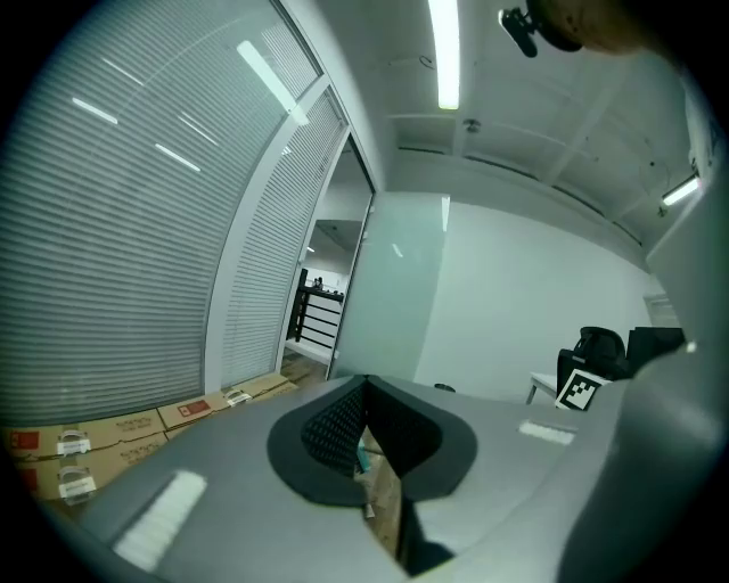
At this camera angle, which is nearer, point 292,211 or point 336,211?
point 292,211

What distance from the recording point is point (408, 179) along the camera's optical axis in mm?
2264

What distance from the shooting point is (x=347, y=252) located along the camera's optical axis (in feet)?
9.639

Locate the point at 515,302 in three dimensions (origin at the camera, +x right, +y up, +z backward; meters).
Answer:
(1.756, -0.136, -1.600)

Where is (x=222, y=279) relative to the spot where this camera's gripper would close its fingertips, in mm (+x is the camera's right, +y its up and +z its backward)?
(-584, 99, -469)

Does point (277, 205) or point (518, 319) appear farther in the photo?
point (518, 319)

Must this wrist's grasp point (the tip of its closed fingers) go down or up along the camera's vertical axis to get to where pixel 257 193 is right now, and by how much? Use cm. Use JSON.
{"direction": "up", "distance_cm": 49.6}

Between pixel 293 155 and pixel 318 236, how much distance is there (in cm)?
244.7

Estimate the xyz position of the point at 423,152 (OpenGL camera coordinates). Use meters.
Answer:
(0.972, 2.293, -2.275)

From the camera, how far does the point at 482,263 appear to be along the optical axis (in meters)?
1.762

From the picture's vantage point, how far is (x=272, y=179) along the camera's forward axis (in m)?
0.708

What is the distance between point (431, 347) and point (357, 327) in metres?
0.872

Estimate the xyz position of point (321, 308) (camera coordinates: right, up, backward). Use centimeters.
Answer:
(-67.0, -27.5, -264.2)

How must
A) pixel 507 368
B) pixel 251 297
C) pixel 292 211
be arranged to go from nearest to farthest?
pixel 251 297
pixel 292 211
pixel 507 368

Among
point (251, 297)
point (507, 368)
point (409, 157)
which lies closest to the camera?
point (251, 297)

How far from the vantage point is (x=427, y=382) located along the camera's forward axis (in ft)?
5.788

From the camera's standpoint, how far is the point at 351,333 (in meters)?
1.858

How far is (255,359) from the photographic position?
84.3cm

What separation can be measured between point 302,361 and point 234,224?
2077 mm

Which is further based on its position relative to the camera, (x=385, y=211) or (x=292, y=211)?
(x=385, y=211)

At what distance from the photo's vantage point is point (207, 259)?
0.528 meters

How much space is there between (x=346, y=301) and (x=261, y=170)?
1517mm

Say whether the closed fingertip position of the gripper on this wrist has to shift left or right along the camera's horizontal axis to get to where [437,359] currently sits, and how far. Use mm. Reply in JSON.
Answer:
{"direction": "right", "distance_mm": 826}

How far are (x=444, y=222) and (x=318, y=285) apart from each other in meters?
2.142

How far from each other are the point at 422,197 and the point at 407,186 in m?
0.566

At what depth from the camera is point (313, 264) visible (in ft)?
10.147

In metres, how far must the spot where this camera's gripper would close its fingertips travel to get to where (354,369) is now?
1.847
